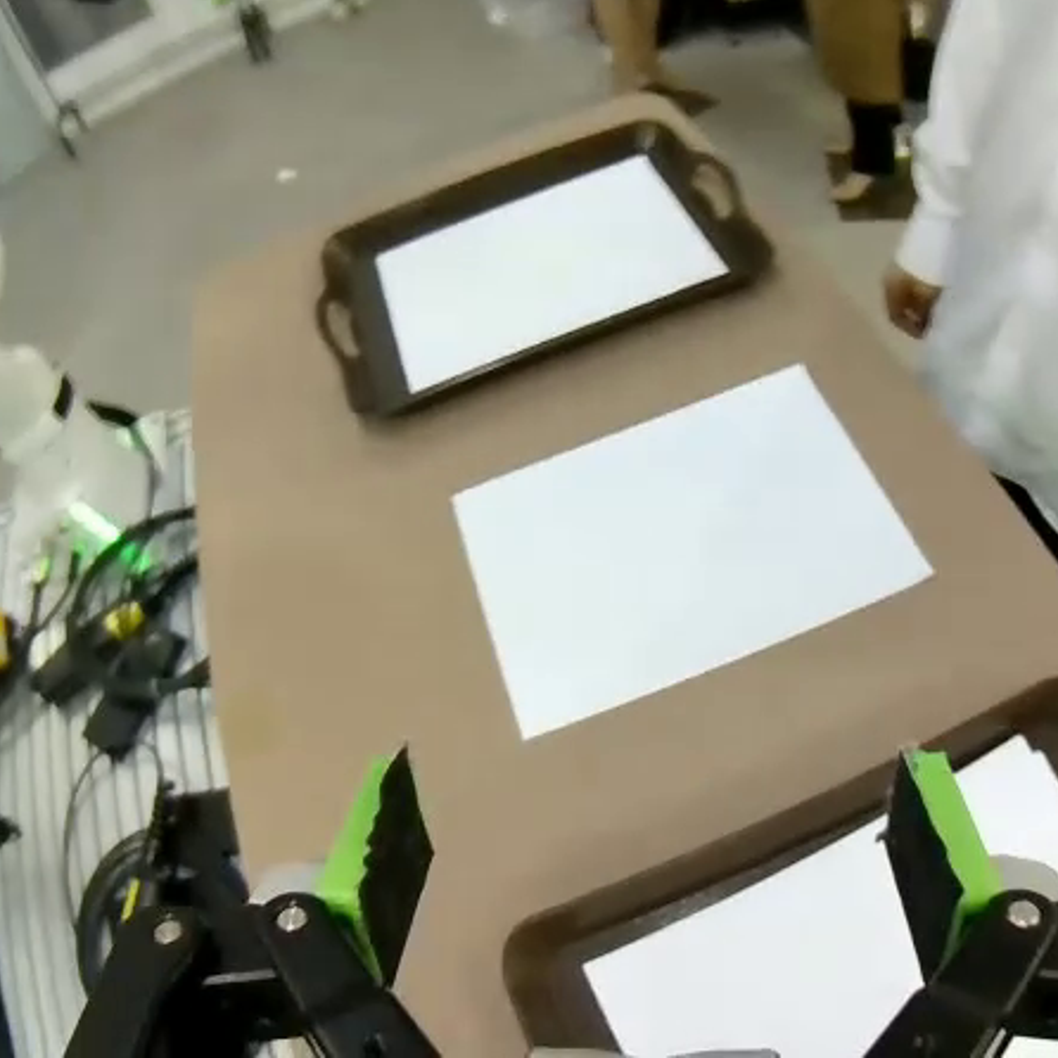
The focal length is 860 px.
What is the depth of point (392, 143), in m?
2.635
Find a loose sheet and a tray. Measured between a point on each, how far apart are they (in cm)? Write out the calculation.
Loose sheet: at (691, 544), depth ≈ 60.0 cm
Tray: at (670, 902), depth ≈ 46.5 cm
Difference across the image ≈ 20.6 cm
Depth difference = 60.0 - 46.5 = 13.5 cm
Distance = √(difference across the image² + depth difference²) = √(20.6² + 13.5²) = 24.6 cm
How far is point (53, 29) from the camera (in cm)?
294.6
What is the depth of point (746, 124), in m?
2.323
